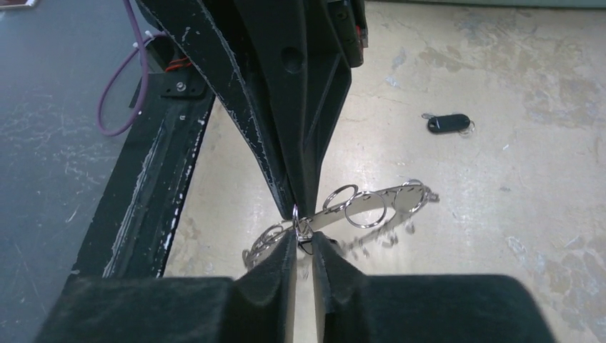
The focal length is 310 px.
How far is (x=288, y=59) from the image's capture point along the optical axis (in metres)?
0.108

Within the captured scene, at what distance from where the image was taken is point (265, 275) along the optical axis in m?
0.089

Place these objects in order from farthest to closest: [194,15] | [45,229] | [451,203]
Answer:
[45,229]
[451,203]
[194,15]

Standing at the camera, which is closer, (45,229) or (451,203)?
(451,203)

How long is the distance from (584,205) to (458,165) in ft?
0.409

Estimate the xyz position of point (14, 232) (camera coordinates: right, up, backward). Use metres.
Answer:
(-0.378, -0.073, -0.394)

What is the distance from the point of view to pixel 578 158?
0.333 meters

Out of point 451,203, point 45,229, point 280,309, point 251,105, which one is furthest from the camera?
point 45,229

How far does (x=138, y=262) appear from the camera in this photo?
35.6cm

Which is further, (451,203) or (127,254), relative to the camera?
(127,254)

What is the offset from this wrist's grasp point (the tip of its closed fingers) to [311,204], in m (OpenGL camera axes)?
(0.003, 0.012, -0.004)

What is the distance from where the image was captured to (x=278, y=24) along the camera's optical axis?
0.098m

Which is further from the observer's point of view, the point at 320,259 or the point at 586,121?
the point at 586,121

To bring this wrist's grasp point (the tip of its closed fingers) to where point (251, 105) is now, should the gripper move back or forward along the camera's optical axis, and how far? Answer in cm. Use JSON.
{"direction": "back", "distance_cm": 2.7}

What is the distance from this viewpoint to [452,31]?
43.5 centimetres

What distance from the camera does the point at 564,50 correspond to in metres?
0.394

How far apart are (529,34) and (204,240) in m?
0.499

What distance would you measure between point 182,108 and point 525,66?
18.33 inches

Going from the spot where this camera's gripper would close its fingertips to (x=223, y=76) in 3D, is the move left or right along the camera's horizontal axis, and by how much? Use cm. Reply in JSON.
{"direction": "left", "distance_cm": 3.0}

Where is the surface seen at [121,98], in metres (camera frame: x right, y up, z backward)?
(-0.287, 0.118, -0.471)

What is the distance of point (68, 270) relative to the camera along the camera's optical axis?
361mm

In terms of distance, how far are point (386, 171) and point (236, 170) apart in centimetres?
18.4

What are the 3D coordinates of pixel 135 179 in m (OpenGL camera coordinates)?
(-0.226, -0.005, -0.402)

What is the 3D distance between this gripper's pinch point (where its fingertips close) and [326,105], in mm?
64

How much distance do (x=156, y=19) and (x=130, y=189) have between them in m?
0.352

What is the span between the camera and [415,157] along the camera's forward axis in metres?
0.363

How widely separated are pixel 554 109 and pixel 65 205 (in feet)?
2.034
